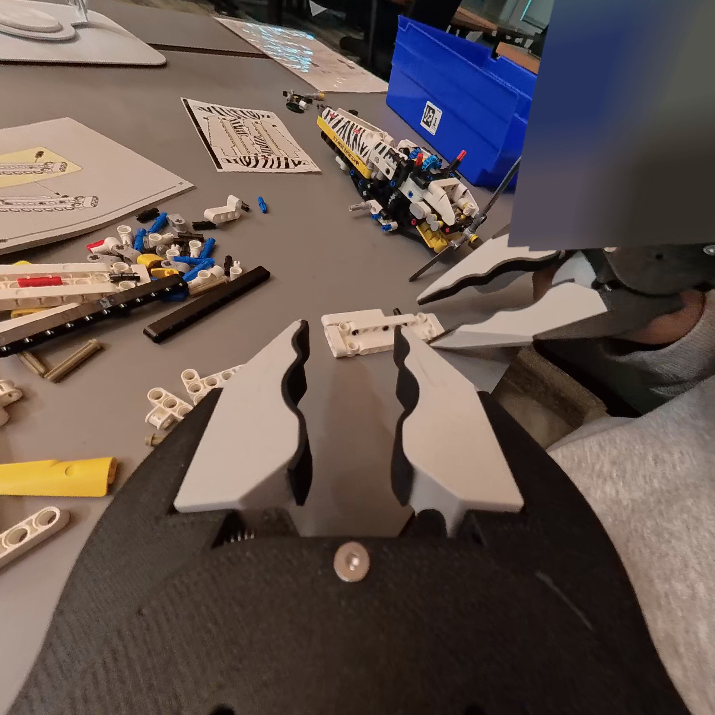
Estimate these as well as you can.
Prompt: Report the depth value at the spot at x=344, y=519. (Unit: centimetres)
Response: 14.1

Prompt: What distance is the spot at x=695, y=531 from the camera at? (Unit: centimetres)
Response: 14.6

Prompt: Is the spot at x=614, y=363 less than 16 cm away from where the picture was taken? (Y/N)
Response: N

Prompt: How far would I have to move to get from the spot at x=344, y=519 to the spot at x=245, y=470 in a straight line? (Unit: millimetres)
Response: 90

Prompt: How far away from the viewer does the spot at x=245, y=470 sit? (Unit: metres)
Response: 0.069

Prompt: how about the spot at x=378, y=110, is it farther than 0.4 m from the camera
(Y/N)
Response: Y

